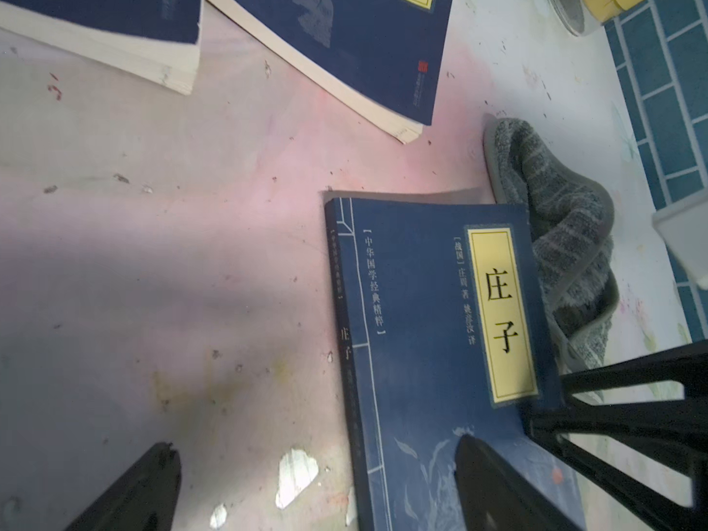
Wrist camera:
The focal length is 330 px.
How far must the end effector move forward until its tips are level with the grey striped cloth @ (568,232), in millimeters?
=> About 143 millimeters
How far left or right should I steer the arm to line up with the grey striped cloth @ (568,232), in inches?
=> 6.7 inches to the right
